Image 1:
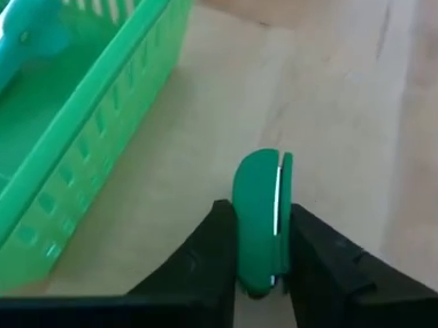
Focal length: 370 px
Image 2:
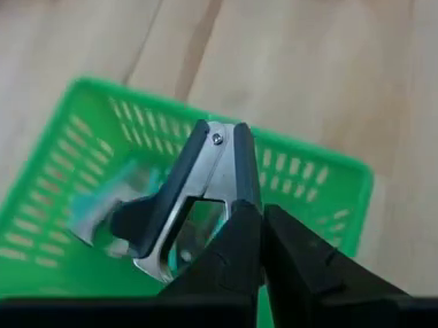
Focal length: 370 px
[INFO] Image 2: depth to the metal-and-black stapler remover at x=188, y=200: 0.13 meters
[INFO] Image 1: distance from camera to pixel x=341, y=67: 0.18 meters
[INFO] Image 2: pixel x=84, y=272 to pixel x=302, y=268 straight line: 0.20 meters
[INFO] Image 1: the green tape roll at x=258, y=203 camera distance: 0.10 meters
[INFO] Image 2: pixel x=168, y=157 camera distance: 0.24 meters
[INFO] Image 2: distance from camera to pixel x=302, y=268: 0.07 meters
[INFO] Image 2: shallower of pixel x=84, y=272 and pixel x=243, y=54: Pixel x=84, y=272
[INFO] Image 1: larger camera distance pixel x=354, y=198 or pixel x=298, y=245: Pixel x=354, y=198
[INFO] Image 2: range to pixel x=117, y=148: 0.24 meters
